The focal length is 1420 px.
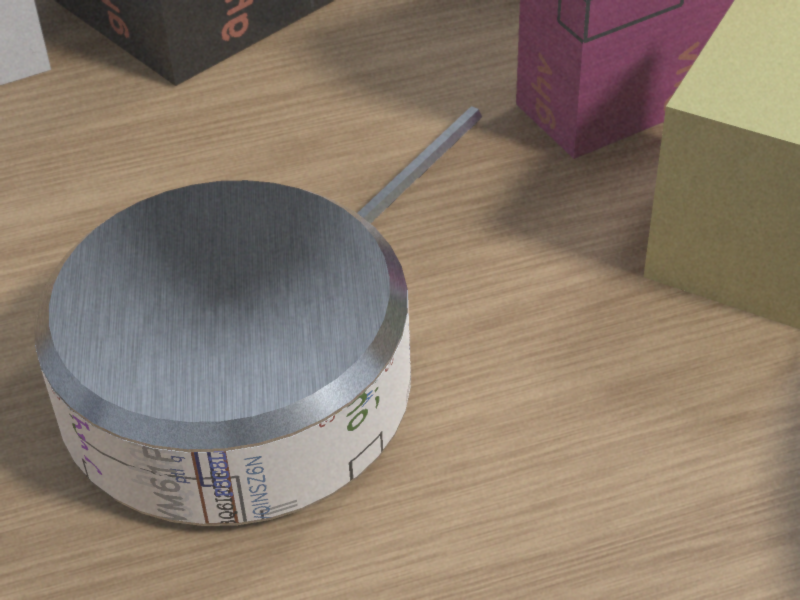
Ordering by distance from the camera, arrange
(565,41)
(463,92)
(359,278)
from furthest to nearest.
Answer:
(463,92), (565,41), (359,278)

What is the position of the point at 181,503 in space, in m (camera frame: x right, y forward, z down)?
(-0.047, 0.310, 0.044)

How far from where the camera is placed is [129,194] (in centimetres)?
40.0

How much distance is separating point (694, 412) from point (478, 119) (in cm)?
12.0

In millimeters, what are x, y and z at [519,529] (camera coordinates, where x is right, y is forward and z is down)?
(27, 316, 51)

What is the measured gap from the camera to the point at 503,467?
32.9 cm

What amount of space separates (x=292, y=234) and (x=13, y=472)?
3.36 inches

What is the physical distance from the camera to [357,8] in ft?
1.51

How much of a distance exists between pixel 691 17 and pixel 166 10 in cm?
15.0

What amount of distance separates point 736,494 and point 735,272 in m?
0.06

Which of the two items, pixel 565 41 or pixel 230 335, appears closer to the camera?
pixel 230 335

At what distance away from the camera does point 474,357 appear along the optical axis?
35.3 cm

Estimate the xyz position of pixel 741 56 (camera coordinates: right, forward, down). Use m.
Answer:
(0.083, 0.344, -0.059)

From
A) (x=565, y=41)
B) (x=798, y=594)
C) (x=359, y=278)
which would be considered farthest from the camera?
(x=565, y=41)

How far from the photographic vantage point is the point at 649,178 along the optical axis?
39.9 centimetres

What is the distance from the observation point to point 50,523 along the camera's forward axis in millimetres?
321

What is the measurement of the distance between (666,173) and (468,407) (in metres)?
0.07

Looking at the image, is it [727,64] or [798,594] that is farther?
[727,64]

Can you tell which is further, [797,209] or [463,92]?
[463,92]

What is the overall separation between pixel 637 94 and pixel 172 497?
0.18 metres

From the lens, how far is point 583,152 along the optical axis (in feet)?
1.33

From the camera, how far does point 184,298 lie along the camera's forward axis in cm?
32.1

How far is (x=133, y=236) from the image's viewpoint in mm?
336
